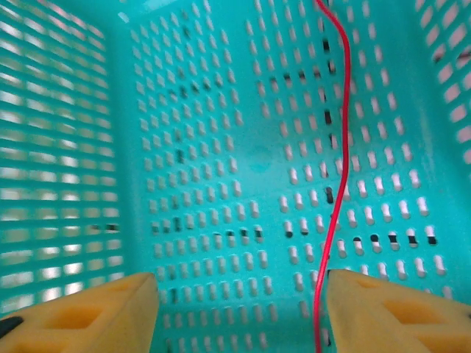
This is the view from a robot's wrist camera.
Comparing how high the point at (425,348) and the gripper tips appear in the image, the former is lower.
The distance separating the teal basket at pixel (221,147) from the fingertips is 11.3 cm.
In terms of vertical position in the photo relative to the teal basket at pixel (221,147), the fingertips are further down.
